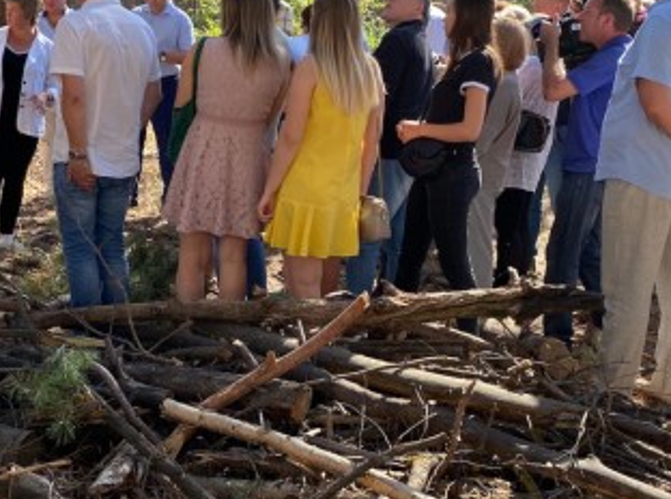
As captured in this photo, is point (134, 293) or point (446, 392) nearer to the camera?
point (446, 392)

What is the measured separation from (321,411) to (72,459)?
3.11 feet

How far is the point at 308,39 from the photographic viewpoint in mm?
5045

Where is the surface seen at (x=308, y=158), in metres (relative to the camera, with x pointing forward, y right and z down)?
(4.98, -0.13, -0.42)

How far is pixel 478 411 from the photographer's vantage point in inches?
161

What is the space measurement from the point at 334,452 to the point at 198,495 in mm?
519

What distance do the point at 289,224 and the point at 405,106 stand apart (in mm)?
1163

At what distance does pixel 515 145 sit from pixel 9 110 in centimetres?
337

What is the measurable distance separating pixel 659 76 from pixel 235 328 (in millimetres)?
2090

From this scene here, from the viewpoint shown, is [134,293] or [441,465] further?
[134,293]

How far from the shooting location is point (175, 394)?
4.06 metres

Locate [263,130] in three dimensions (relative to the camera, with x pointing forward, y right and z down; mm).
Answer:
(5069, -345, -562)

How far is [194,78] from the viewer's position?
16.4 feet

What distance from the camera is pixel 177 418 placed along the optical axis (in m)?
3.79

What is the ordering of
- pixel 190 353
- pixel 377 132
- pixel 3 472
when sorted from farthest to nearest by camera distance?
pixel 377 132 > pixel 190 353 > pixel 3 472

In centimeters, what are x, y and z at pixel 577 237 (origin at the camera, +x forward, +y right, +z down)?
(623, 136, -6)

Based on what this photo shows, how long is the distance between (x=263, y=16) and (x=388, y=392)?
1831mm

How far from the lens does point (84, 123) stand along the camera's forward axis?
202 inches

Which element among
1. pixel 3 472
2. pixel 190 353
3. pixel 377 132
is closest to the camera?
pixel 3 472

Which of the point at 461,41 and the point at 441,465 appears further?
the point at 461,41

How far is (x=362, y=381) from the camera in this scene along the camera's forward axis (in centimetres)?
419

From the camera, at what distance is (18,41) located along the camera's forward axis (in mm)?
7241

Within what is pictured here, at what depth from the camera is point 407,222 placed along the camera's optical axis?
626 centimetres
